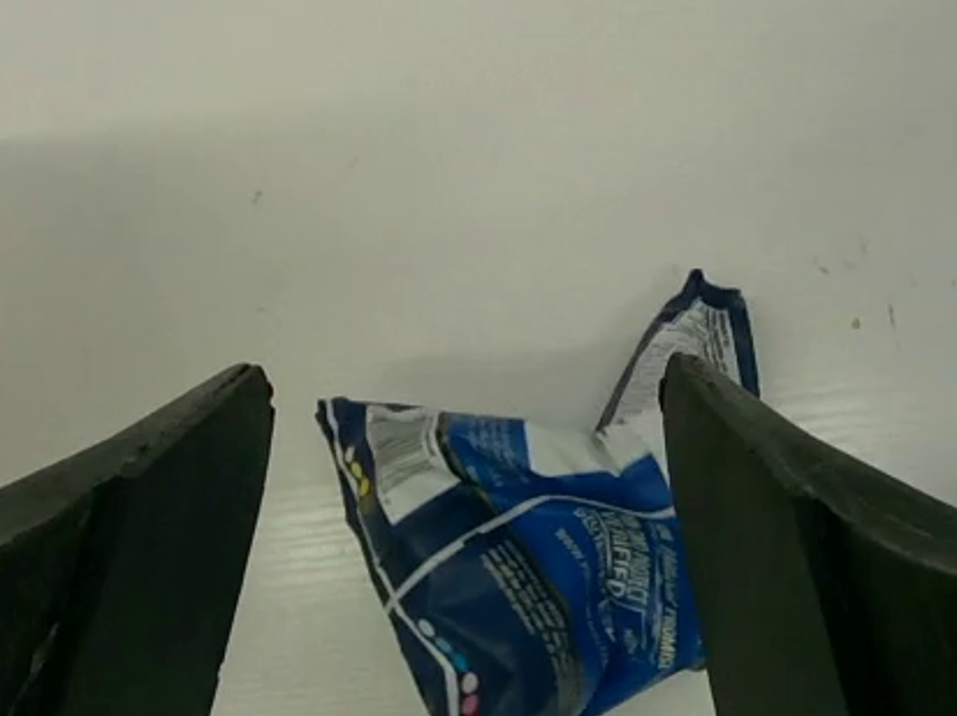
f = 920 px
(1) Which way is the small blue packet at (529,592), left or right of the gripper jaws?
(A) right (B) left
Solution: A
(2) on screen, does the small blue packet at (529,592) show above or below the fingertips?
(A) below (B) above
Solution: A
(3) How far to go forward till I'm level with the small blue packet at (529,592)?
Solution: 17 millimetres.
